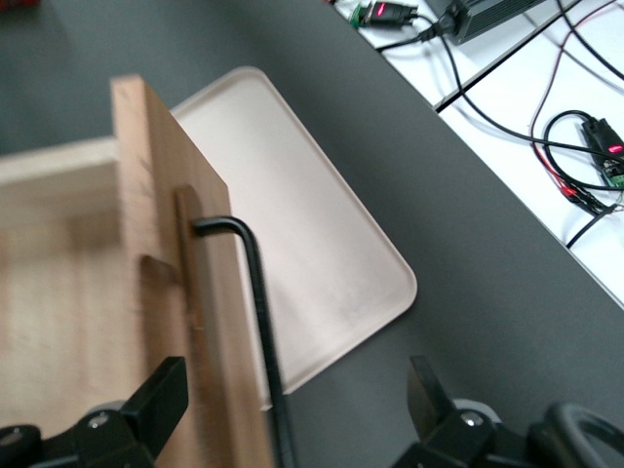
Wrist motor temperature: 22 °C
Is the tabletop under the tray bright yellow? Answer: No, it's dark grey.
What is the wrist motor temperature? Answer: 22 °C
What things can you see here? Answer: There is an open wooden drawer with a black handle, a pale tray, a grey surface, some cables and small electronic devices, and black gripper parts.
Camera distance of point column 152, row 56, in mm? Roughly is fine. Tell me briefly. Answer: 538 mm or so.
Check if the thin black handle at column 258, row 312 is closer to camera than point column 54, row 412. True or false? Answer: true
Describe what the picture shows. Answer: A wooden drawer stands open over a pale tray on a grey surface, with black gripper parts at the bottom and cables in the top right corner.
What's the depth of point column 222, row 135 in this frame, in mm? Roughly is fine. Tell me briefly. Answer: The depth is 501 mm.
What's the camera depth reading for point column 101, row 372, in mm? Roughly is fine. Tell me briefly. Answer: 232 mm.
